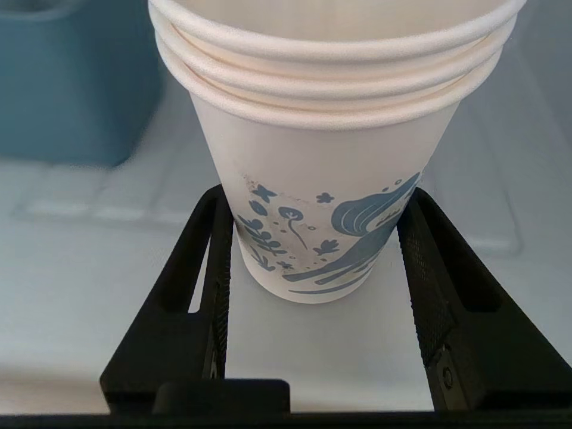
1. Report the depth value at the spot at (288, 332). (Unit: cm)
Close to 14.5 cm.
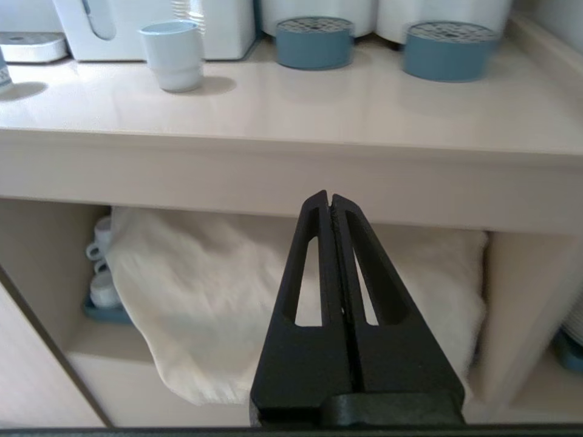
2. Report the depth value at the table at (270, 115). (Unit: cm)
Close to 47.3 cm.
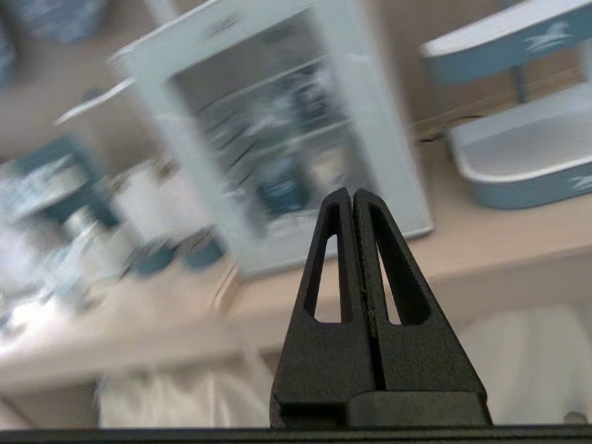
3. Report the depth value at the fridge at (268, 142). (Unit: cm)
Close to 74.0 cm.
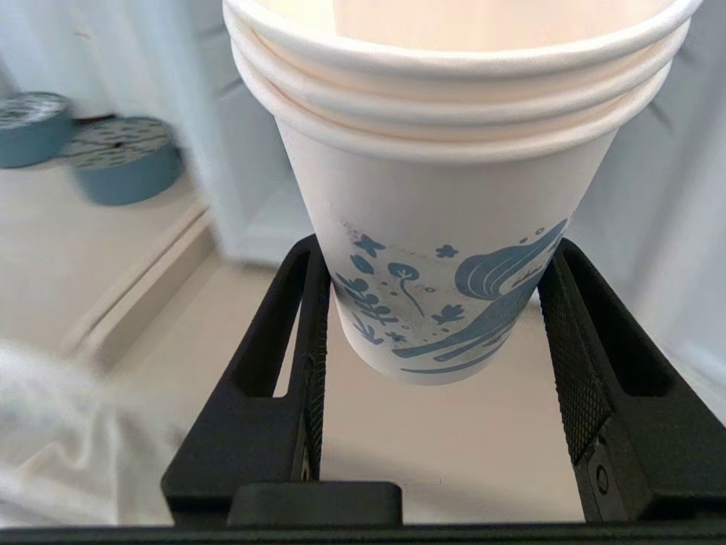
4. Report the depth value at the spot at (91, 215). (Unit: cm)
Close to 56.6 cm.
